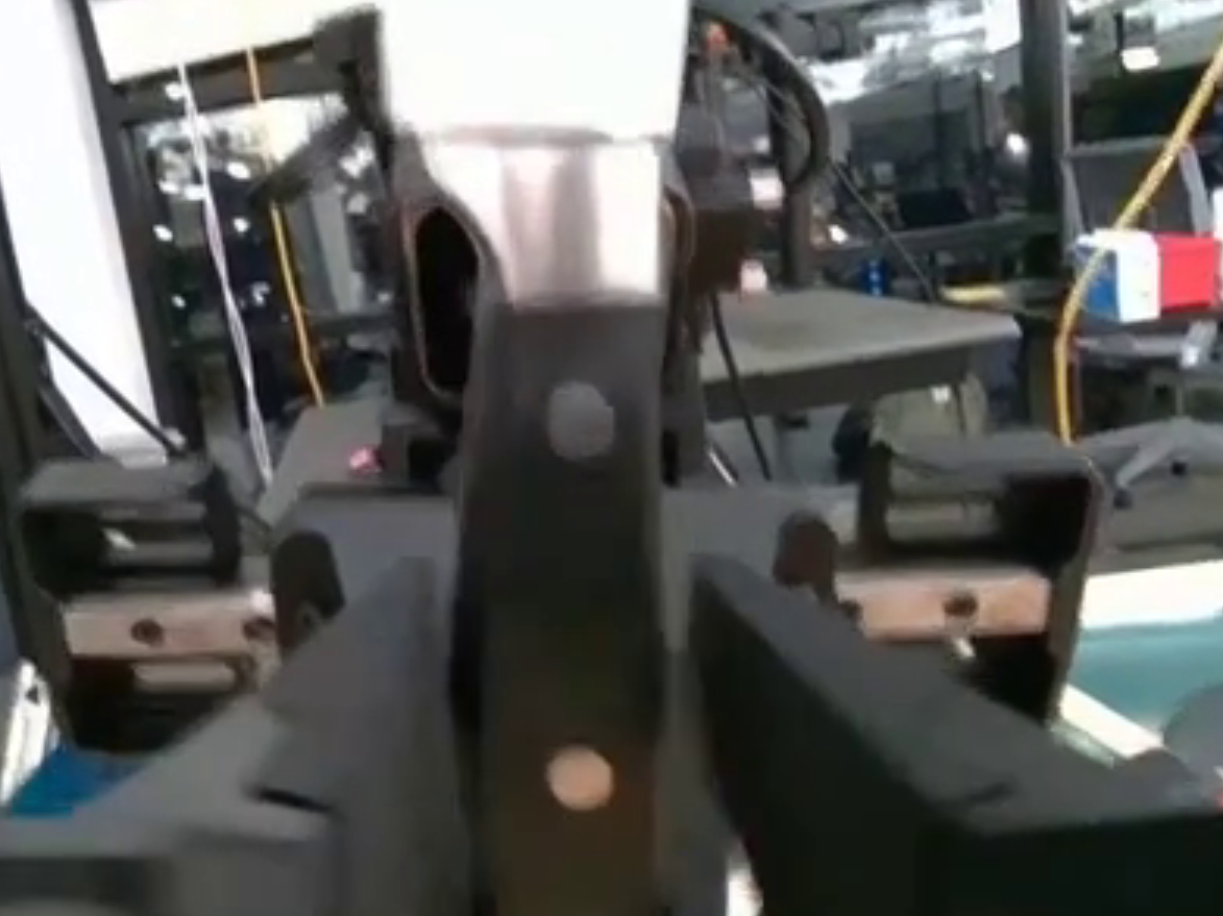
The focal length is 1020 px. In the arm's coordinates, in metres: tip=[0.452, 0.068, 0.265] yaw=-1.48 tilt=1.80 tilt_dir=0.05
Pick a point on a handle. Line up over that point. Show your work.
Handle: pixel (564, 608)
Where the gripper would land: (583, 587)
Gap right in the image ~ -0.002 m
Gap up in the image ~ -0.013 m
Image right, in the arm's axes = (cos(yaw), sin(yaw)) = (cos(-1.48), sin(-1.48)) = (0.091, -0.996)
Image up, in the arm's axes = (-sin(yaw), cos(yaw)) = (0.996, 0.091)
Move = gap right * image right + gap up * image up = -0.002 * (0.091, -0.996) + (-0.013) * (0.996, 0.091) = (-0.013, 0.001) m
Target = tip + move = (0.452, 0.068) + (-0.013, 0.001) = (0.439, 0.069) m
Distance to move = sqrt((-0.013)**2 + 0.001**2) = 0.013 m
Lined up already (within 0.02 m)? 0.013 < 0.02, so yes
